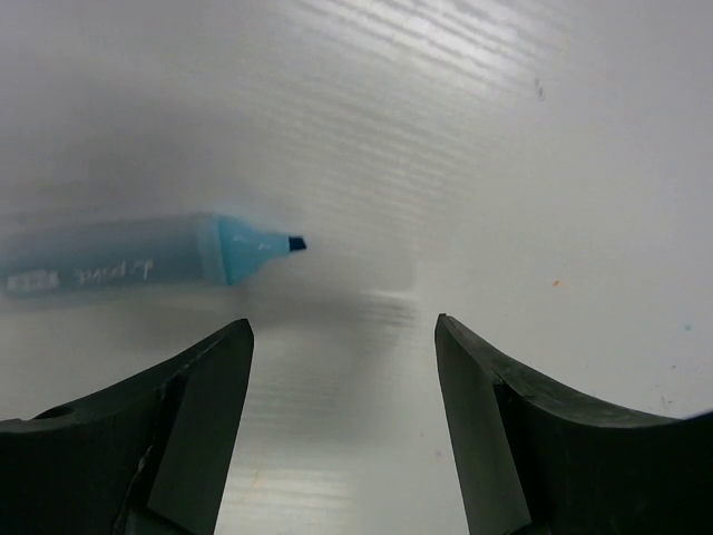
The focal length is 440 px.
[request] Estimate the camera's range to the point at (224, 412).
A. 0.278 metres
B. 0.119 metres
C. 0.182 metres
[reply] B.
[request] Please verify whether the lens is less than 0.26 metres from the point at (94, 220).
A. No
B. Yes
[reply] B.
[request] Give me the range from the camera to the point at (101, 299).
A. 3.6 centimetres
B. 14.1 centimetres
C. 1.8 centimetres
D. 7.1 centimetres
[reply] B.
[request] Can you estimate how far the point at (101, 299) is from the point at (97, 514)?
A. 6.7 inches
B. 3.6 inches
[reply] B.
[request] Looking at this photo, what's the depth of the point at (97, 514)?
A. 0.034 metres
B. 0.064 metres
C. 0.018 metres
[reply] B.
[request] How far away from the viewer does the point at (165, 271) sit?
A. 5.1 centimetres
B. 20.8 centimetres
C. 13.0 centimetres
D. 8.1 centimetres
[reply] C.
